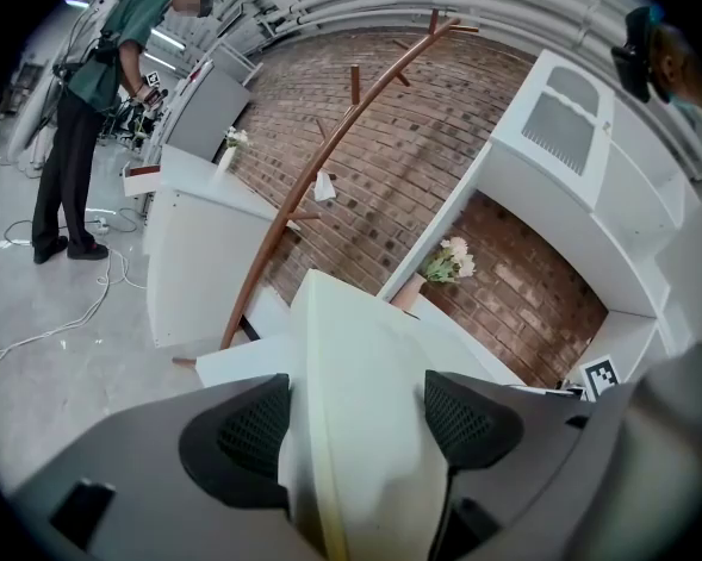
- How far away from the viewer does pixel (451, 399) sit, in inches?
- The depth is 2.5in.
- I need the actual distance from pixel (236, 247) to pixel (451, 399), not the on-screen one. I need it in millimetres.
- About 804mm.
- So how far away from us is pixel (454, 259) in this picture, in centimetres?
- About 47.3cm from the camera.
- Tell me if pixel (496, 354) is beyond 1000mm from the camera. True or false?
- False
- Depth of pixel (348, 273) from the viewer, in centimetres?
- Its depth is about 79.8cm.
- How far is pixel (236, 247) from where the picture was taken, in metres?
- That's 0.659m.
